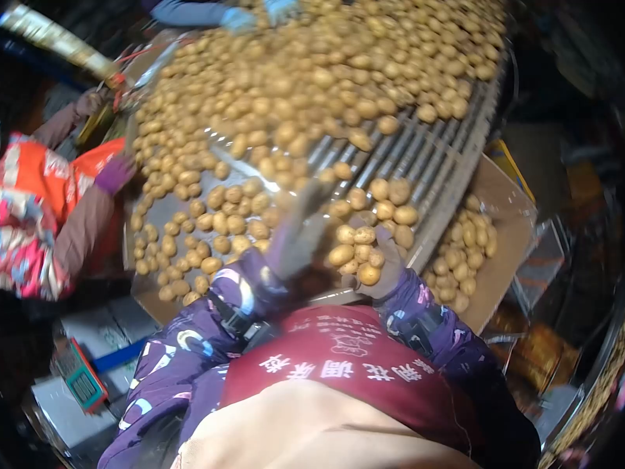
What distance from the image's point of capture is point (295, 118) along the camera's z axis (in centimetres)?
47.7

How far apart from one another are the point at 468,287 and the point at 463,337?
334mm

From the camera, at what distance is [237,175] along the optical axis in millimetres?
553

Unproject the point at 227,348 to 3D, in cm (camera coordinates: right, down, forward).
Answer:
(-11.5, 15.6, 28.9)

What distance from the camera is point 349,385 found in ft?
0.52

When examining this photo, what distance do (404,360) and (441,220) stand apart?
1.090 ft

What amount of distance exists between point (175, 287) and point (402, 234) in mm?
557

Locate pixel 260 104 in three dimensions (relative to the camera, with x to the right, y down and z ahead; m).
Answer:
(-0.115, -0.300, 0.485)

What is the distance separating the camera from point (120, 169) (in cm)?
44.7

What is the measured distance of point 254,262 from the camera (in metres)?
0.32

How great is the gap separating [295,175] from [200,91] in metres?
0.38

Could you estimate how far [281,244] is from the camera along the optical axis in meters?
0.32

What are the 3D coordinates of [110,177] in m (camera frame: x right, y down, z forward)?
(-0.504, -0.148, 0.433)

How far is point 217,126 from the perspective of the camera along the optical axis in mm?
525

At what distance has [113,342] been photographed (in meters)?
0.64

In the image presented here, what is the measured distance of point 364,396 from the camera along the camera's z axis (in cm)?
15.2

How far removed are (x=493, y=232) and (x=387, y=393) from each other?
0.65 m
